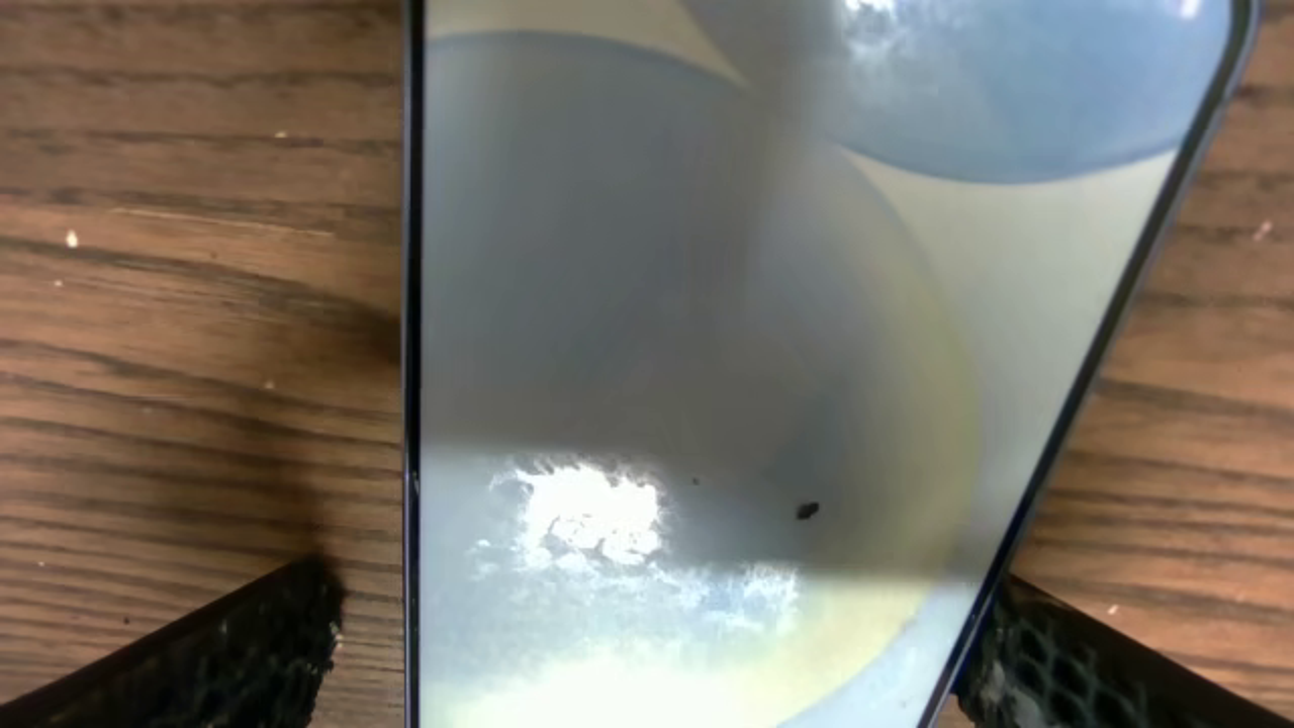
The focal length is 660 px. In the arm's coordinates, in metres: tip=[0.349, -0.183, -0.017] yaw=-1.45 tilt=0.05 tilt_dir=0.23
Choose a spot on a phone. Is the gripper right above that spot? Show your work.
Phone: pixel (789, 215)
Where the gripper would land: (641, 598)
Error right in the picture ~ 0.015 m
Error up in the picture ~ 0.056 m
Picture right, in the arm's axes = (cos(yaw), sin(yaw)) = (cos(-1.45), sin(-1.45)) = (0.121, -0.993)
Picture up, in the arm's axes = (-sin(yaw), cos(yaw)) = (0.993, 0.121)
Move = error right * picture right + error up * picture up = 0.015 * (0.121, -0.993) + 0.056 * (0.993, 0.121) = (0.057, -0.008) m
Target = tip + move = (0.349, -0.183) + (0.057, -0.008) = (0.406, -0.191) m
Length of the move = sqrt(0.057**2 + (-0.008)**2) = 0.058 m
Lined up (within 0.02 m)? 0.058 >= 0.02, so no
